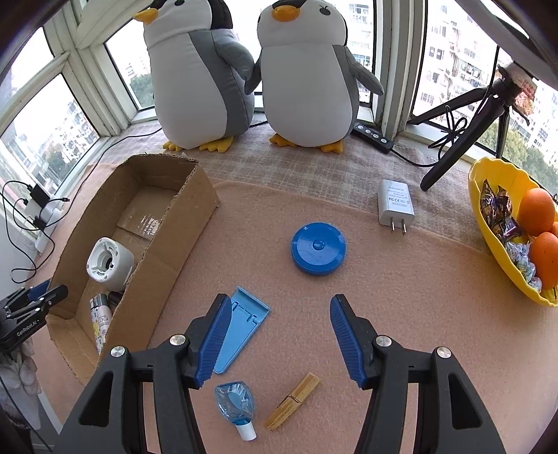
* **closer one (the blue phone stand located at [240, 328], the small blue-capped bottle located at [237, 408]):** the small blue-capped bottle
* **distance between the white charger located at [396, 202] and the small blue-capped bottle located at [237, 408]:** 234 millimeters
* **estimated depth of the wooden clothespin located at [293, 401]:** 131 millimeters
* **the blue phone stand located at [240, 328] to the wooden clothespin located at [293, 401] straight line:** 76 millimeters
* **foreground pick, the surface at [359, 331] vs the blue round disc located at [318, 248]:** the surface at [359, 331]
* **the open cardboard box located at [195, 195] camera distance:** 196 millimeters
* **camera-nearest of the surface at [383, 339] and the white charger located at [396, 202]:** the surface at [383, 339]
